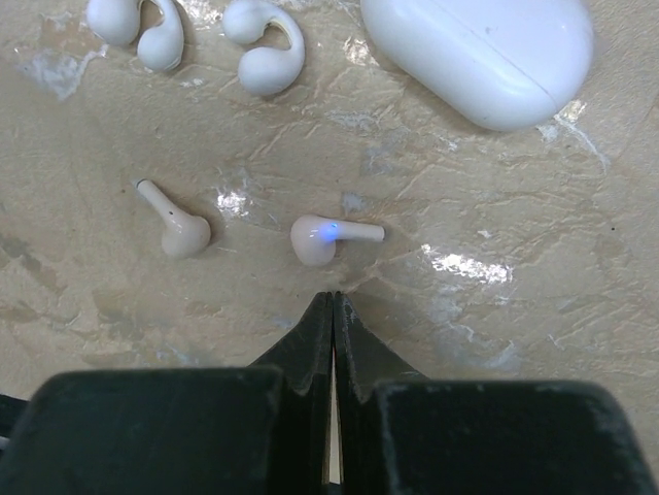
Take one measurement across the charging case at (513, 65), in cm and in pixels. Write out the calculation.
Real size ≈ 5.0 cm
Edge pixels: (399, 65), (589, 65)
Size in pixels = 589 - 399 = 190 px
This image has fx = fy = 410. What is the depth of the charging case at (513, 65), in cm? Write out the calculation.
Distance from the camera = focal length × real size / size in pixels = 410 × 5.0 / 190 = 10.8 cm
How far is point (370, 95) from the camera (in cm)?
13.0
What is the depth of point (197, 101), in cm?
13.5
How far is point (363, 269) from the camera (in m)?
0.15
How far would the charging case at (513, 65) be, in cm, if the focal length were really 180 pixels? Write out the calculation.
Distance from the camera = focal length × real size / size in pixels = 180 × 5.0 / 190 = 4.7 cm
